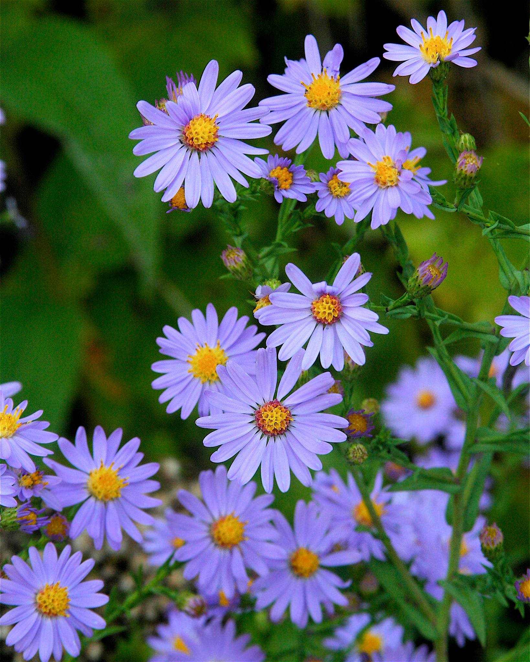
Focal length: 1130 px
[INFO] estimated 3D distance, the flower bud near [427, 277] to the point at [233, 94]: 51 millimeters
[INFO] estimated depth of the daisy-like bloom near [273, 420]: 211 millimeters
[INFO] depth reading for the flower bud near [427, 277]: 214 millimeters
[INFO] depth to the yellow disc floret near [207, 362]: 230 millimeters
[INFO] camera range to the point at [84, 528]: 235 millimeters
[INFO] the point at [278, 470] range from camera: 209 millimeters
